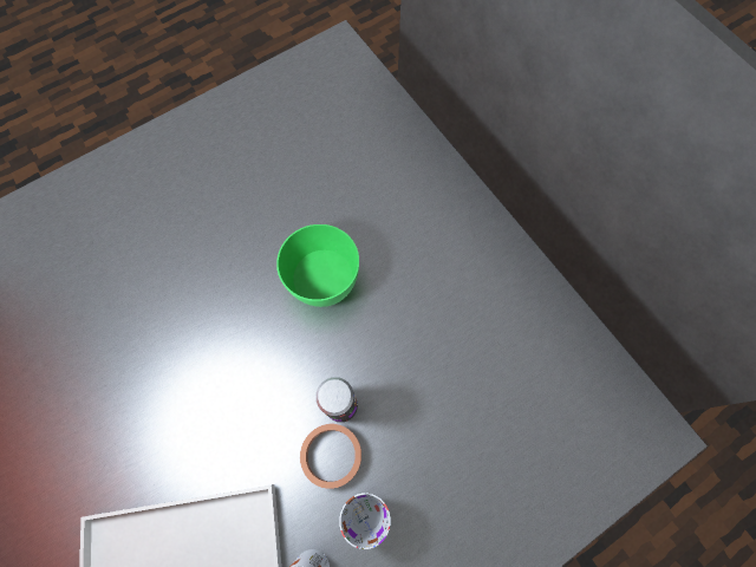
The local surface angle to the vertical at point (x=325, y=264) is 90°.
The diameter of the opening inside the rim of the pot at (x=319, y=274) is 5 inches.
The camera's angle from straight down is 19°.
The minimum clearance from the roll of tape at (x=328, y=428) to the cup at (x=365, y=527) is 1 inch.
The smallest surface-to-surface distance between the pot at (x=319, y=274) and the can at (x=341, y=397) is 5 inches.
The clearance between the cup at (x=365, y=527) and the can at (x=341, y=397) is 4 inches.
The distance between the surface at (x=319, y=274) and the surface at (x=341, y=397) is 11 inches.
